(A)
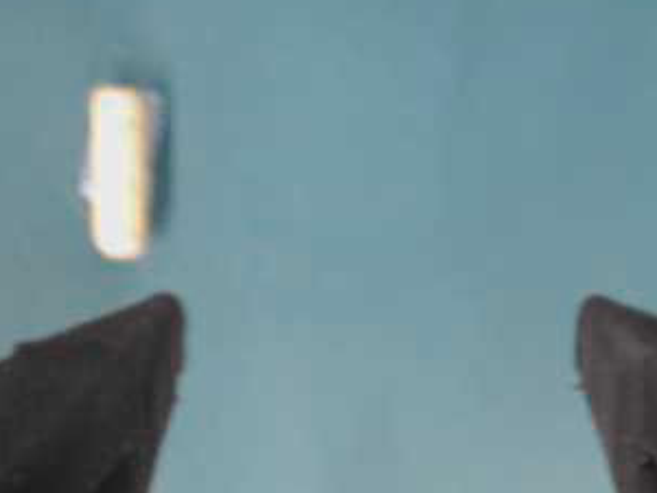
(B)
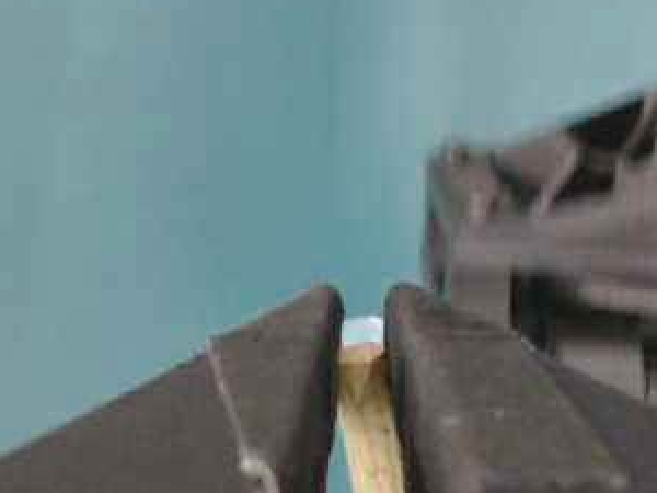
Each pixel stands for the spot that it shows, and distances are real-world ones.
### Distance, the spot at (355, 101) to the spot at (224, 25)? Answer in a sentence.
That's roughly 0.049 metres.

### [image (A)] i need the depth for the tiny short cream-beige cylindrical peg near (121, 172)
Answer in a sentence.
It's 0.220 metres away.

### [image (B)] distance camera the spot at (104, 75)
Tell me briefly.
0.434 metres or so.

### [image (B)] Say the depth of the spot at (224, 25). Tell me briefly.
Roughly 0.439 metres.

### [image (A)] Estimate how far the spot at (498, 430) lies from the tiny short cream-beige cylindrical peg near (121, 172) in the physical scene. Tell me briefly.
About 0.076 metres, straight-line.

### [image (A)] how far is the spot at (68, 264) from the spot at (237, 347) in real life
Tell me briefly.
Close to 0.030 metres.

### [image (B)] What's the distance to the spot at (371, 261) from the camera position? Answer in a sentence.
The depth is 0.403 metres.

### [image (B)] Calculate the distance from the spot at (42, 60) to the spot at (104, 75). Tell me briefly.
Roughly 0.020 metres.

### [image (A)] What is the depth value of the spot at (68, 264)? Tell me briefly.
Close to 0.226 metres.

